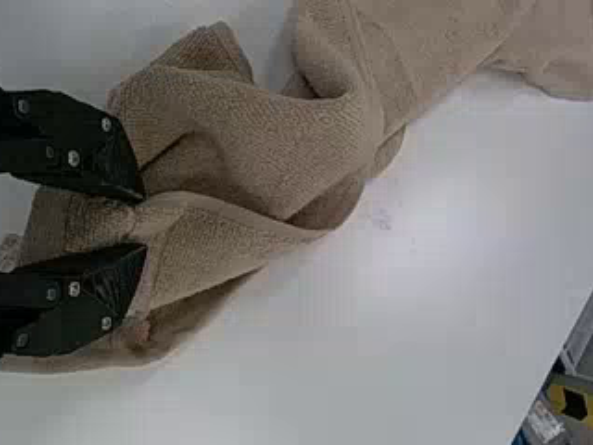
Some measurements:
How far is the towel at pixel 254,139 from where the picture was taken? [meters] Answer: Around 0.212 m.
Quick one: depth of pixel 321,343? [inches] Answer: Somewhere near 12.2 in.
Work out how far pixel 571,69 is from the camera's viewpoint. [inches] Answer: It's about 17.1 in away.
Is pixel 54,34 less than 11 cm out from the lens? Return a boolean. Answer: False
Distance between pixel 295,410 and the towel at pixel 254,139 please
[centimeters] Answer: It comes to 20.5 cm.
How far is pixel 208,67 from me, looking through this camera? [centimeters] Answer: About 23.1 cm from the camera.
